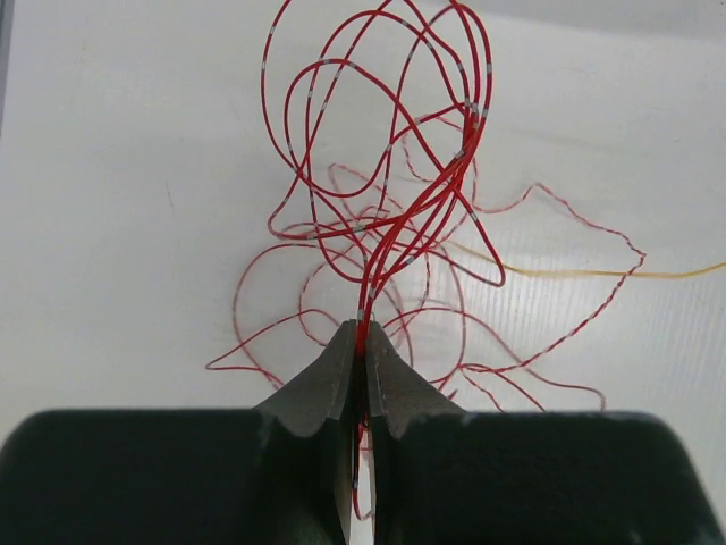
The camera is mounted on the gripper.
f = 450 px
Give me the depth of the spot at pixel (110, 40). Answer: 28.5 cm, roughly.
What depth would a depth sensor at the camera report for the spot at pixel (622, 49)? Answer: I'd estimate 26.1 cm.
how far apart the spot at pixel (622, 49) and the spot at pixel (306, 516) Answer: It's about 31.5 cm.
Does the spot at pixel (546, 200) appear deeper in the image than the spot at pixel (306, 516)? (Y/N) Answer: Y
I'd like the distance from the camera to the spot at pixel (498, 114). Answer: Close to 26.9 cm.
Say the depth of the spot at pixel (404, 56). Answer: The spot at pixel (404, 56) sits about 27.0 cm away.
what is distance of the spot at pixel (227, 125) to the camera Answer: Approximately 28.1 cm.
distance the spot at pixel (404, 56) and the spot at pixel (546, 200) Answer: Around 12.5 cm, point to point.
